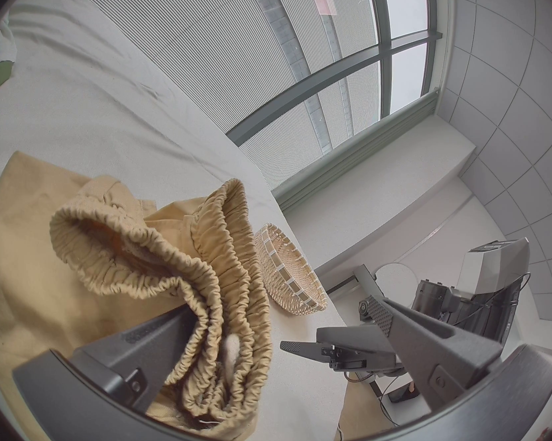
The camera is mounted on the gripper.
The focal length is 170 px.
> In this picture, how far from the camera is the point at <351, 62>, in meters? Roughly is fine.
Around 1.0 m.
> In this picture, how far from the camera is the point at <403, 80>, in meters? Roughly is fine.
Around 1.2 m.
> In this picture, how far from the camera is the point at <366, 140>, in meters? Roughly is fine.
Around 1.6 m.
